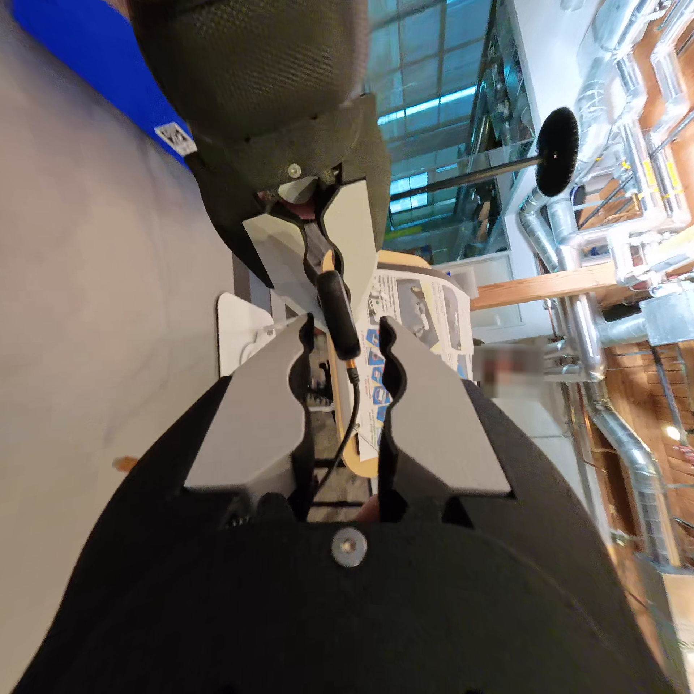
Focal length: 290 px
Quick one: depth of the blue box at <94, 75>?
Options: 0.13 metres | 0.27 metres | 0.56 metres
-> 0.27 metres
Judging from the image, how far is the blue box at <94, 75> from the point at <170, 278>?
Options: 0.13 metres | 0.19 metres
-> 0.19 metres
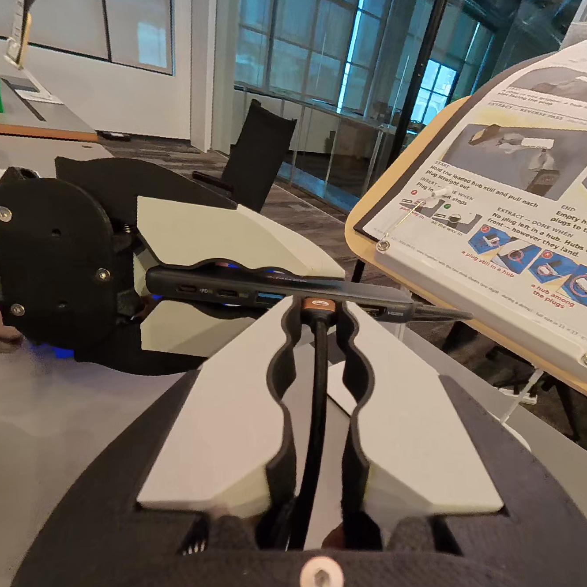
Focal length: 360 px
Quick one: depth of the hub at <216, 283>?
Options: 0.08 metres | 0.16 metres
-> 0.16 metres
Judging from the image, how far is the printed instruction sheet at <574, 243> from the hub at <216, 283>?
Options: 0.96 metres | 0.53 metres | 0.29 metres
-> 0.29 metres
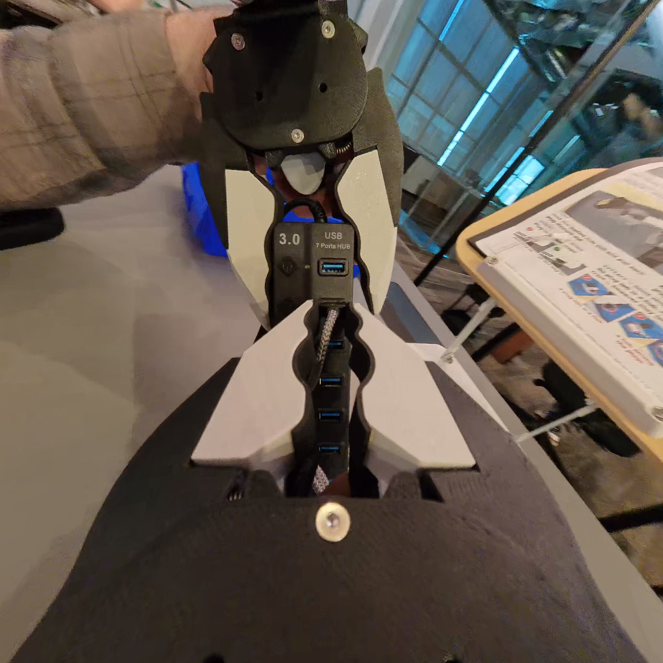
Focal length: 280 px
Quick one: depth of the blue bin at <201, 211>?
Options: 0.69 metres | 2.90 metres | 0.33 metres | 1.41 metres
-> 0.33 metres
Judging from the image, how far is the instruction board at <592, 287> from the grey table at <89, 323>?
Options: 0.95 metres | 0.48 metres
-> 0.48 metres
